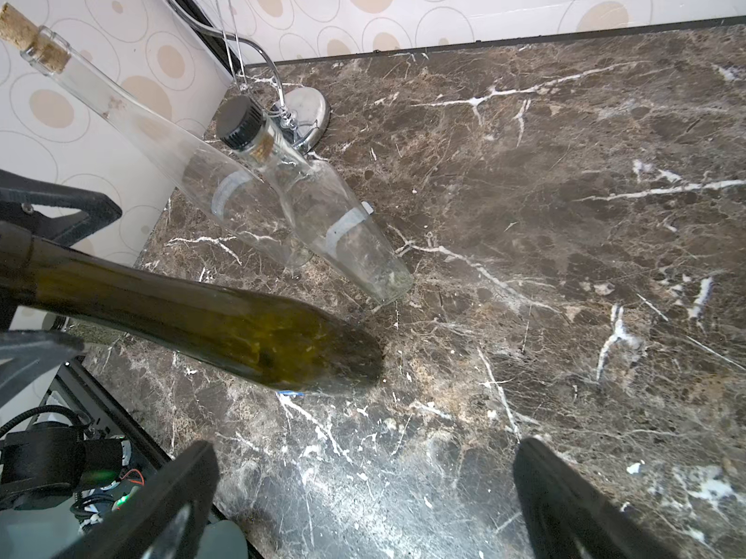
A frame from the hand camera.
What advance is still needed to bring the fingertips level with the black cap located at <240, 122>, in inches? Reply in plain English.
Measured along the approach axis, the fingertips are short of the black cap located at <240, 122> by 5.1 inches.

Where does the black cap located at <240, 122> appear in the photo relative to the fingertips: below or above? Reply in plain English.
The black cap located at <240, 122> appears above the fingertips in the photo.

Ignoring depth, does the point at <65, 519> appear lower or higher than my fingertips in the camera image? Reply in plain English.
In the camera image, the point at <65, 519> appears lower than the fingertips.

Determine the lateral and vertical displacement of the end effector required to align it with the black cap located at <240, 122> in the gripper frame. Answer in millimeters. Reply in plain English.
To line the gripper up with the black cap located at <240, 122> in its own frame, it should move 71 millimeters to the left and 82 millimeters up.

